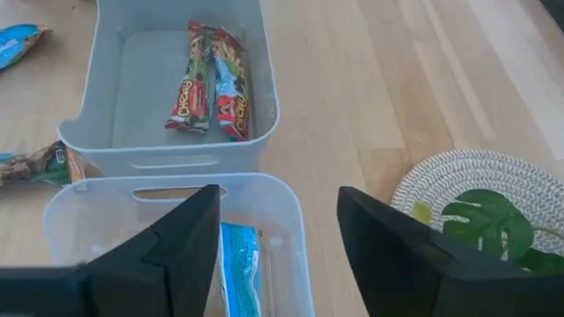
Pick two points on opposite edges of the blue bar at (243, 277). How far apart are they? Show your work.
Real size ≈ 2.5 cm
Edge pixels: (221, 279), (259, 277)
Size in pixels = √((259 − 221)² + (279 − 277)²) = 38 px
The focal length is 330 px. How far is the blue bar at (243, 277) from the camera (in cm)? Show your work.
Distance from the camera = focal length × real size ÷ size in pixels = 330 × 2.5 ÷ 38 = 21.7 cm
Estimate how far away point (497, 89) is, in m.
0.341
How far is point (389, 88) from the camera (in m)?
0.333
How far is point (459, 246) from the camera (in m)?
0.068
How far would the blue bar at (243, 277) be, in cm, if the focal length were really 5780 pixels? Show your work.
Distance from the camera = focal length × real size ÷ size in pixels = 5780 × 2.5 ÷ 38 = 380.3 cm
